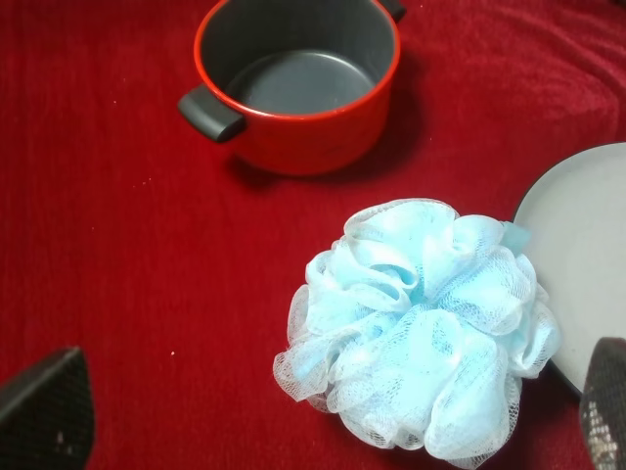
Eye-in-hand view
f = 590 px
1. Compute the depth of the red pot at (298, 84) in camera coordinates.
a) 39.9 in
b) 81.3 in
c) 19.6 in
c)
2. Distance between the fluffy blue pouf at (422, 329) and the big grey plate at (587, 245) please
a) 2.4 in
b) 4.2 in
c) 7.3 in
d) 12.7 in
c)
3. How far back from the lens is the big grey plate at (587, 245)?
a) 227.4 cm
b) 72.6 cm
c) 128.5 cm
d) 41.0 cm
d)
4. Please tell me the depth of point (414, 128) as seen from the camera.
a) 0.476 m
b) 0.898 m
a)
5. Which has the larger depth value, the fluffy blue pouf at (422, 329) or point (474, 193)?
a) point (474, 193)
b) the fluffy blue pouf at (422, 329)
a)
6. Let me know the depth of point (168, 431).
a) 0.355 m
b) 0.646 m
a)
